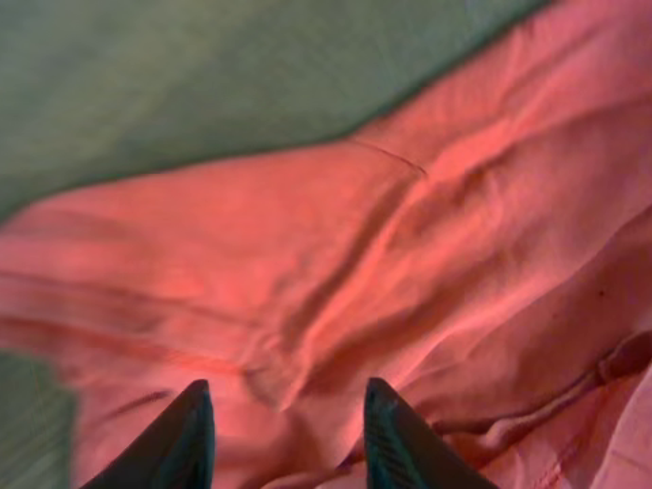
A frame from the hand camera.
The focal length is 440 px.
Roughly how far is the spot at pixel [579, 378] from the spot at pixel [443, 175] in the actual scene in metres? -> around 0.094 m
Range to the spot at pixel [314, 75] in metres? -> around 0.178 m
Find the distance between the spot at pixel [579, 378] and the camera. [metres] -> around 0.176 m
